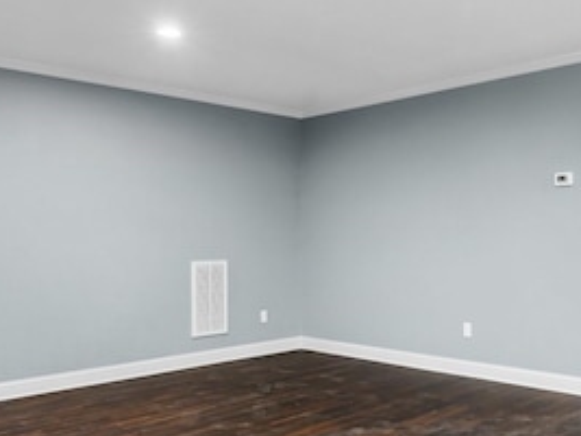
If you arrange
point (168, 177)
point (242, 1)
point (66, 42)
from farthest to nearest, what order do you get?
point (168, 177) > point (66, 42) > point (242, 1)

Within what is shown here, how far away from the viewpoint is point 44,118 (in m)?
5.26

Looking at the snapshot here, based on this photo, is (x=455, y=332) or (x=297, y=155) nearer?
(x=455, y=332)

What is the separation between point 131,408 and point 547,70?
389cm

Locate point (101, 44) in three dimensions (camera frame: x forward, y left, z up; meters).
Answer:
(4.62, 1.25, 1.16)

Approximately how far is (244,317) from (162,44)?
9.07ft

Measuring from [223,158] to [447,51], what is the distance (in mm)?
2504

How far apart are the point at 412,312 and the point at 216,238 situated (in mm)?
1962

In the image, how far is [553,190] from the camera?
15.1 ft

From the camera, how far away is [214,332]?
6045mm

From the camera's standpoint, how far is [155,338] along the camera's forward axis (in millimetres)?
5689

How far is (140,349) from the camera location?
560 centimetres

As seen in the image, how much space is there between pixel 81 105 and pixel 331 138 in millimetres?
2338

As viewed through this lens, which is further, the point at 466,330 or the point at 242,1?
the point at 466,330

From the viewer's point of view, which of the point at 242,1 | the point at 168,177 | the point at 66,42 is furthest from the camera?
the point at 168,177

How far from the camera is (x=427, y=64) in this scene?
4877mm

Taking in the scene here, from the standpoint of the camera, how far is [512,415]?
390cm

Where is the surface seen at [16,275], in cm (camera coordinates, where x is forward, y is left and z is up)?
(504, 201, -45)

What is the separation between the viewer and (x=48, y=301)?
5169 mm

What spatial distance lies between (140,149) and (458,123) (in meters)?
2.73

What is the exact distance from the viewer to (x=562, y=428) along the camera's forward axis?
358 centimetres

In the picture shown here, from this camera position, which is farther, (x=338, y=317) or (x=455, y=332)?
(x=338, y=317)

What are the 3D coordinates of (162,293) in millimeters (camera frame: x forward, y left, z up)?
(5758, 1094, -676)
